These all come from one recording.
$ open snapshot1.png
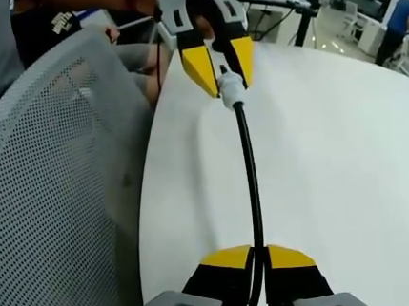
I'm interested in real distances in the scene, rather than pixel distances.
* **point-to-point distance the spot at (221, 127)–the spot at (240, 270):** 9.3 in
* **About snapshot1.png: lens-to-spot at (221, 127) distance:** 11.6 in
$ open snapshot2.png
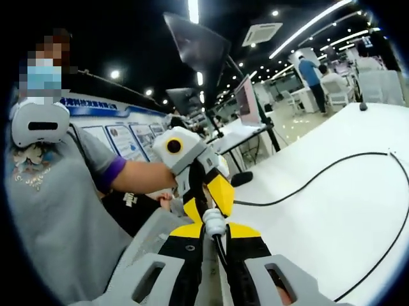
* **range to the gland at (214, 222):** 4.6 in
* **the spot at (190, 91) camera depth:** 56.2 in
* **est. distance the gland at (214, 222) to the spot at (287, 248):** 8.0 in
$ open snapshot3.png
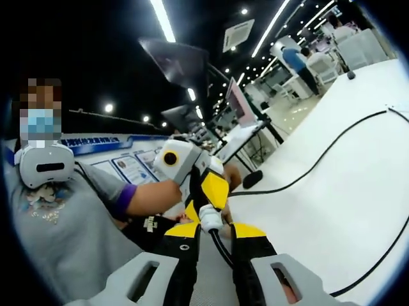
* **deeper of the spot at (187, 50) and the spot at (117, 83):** the spot at (117, 83)
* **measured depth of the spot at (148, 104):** 108.4 in
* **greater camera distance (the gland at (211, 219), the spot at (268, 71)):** the spot at (268, 71)
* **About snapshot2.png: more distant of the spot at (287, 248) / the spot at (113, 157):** the spot at (113, 157)
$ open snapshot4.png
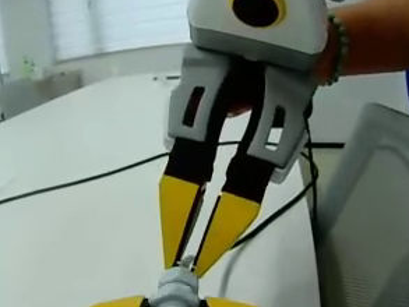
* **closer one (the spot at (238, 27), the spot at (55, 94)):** the spot at (238, 27)
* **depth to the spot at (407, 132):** 10.2 in
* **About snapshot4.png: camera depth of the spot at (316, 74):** 6.8 in
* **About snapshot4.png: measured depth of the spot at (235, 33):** 6.0 in
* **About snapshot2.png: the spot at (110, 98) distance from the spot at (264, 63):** 213.0 in
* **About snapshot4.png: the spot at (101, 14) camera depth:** 92.1 in
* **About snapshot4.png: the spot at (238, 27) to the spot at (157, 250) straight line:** 11.1 in
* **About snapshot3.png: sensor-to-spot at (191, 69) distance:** 22.3 in
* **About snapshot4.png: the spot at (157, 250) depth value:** 13.6 in
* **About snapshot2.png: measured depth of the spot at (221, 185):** 6.0 in
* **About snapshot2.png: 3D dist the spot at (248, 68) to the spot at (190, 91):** 163.7 in
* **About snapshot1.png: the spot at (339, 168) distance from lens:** 9.4 in
